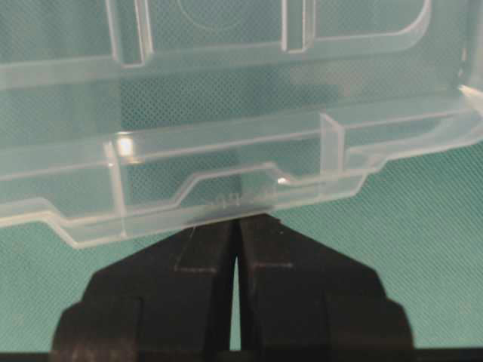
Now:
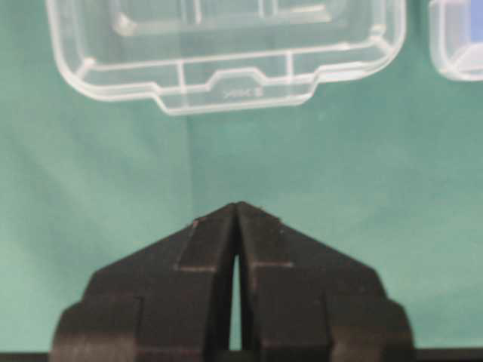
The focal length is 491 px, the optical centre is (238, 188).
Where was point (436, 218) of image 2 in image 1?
out of view
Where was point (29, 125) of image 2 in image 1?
out of view
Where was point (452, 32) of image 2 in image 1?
out of view
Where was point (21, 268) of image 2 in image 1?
out of view
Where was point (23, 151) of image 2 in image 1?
out of view
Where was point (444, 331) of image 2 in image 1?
out of view
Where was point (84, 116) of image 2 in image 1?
out of view
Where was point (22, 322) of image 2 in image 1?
out of view
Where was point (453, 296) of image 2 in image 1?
out of view
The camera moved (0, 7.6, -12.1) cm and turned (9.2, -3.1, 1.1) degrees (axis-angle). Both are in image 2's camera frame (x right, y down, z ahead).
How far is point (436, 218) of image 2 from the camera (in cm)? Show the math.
Match in image 1: out of view, so can't triangulate
Depth by eye ≈ 31.2 cm
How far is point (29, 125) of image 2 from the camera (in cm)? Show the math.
Match in image 1: out of view, so can't triangulate
Depth by eye ≈ 30.2 cm
